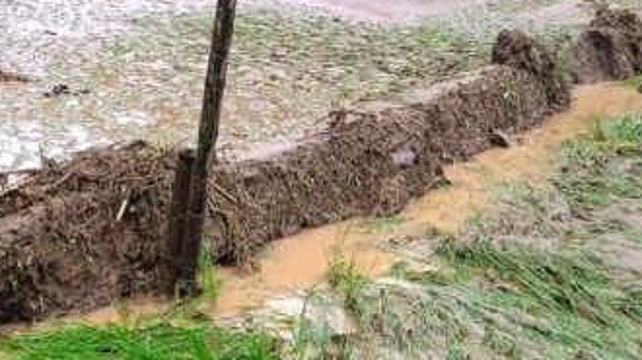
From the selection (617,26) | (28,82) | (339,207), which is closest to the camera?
(339,207)

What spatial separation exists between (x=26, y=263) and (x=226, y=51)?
96 centimetres

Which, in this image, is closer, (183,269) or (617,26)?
(183,269)

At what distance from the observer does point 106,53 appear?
287 inches

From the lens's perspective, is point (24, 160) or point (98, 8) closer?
point (24, 160)

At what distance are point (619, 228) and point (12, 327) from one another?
2.40 metres

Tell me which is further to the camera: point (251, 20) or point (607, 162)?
point (251, 20)

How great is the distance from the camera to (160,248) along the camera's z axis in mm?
3573

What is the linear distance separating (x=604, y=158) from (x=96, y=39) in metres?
4.30

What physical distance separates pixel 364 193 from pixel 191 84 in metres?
2.07

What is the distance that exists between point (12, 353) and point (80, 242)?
21.3 inches

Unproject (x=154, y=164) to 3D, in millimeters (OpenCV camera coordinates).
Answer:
(-621, -58, 3749)

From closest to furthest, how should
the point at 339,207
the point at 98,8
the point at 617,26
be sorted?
the point at 339,207, the point at 617,26, the point at 98,8

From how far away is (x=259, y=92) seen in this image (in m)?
6.17

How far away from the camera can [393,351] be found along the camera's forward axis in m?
2.97

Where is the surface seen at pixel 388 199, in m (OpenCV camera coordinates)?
(0.30, 0.09, 4.64)

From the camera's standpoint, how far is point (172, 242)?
344cm

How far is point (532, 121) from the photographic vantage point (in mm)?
6299

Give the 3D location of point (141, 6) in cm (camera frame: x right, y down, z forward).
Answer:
(-182, -175, 1006)

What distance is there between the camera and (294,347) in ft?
10.0

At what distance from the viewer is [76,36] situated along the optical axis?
8084mm

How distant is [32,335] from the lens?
3103 mm

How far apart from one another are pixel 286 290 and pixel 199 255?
39 centimetres
